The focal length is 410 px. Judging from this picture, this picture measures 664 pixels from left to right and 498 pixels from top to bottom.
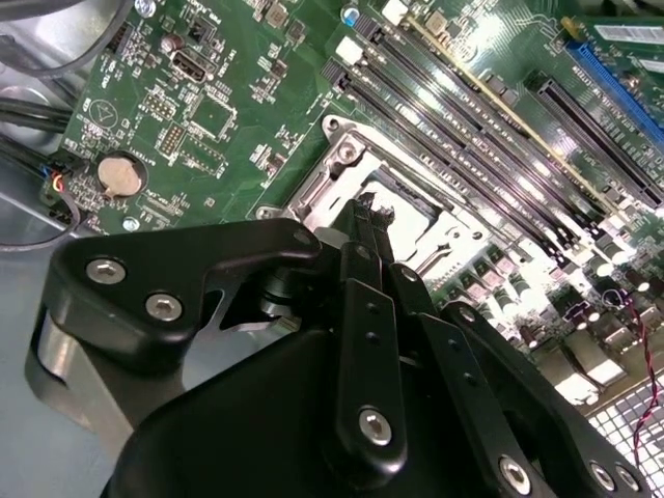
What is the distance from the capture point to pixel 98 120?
0.604 ft

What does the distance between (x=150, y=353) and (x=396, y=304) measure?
65mm

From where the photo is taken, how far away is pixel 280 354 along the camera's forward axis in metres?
0.080

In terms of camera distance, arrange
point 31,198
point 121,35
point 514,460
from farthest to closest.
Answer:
point 31,198, point 121,35, point 514,460

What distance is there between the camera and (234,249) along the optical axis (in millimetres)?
96

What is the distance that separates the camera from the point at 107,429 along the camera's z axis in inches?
2.66

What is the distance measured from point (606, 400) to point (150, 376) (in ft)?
0.824

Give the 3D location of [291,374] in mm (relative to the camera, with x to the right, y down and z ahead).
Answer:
(-7, 24, 77)

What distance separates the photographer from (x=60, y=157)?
0.601 feet

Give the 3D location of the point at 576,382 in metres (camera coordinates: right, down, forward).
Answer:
(0.137, 0.076, 0.227)

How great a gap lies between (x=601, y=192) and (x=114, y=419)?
22.3 cm

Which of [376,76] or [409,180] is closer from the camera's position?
[376,76]

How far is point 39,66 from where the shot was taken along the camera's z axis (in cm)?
18.6

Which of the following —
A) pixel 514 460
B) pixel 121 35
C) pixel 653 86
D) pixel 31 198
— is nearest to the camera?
pixel 514 460

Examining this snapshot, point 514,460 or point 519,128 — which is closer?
point 514,460

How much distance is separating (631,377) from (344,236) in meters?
0.196

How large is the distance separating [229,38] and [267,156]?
51 mm

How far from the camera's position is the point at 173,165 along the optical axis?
0.638 ft

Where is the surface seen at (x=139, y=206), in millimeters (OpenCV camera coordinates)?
(-96, -20, 205)

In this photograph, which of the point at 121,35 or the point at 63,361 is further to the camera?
the point at 121,35

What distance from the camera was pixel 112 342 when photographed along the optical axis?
0.069m

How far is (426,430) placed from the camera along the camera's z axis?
0.077 meters

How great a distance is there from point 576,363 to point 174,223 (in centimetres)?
23.5
